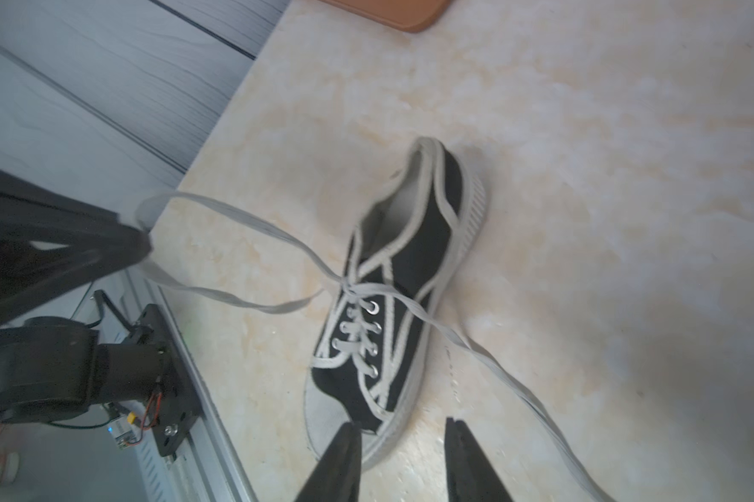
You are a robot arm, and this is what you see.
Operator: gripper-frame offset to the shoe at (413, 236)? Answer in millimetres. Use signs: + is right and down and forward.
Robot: 5, -20, 106
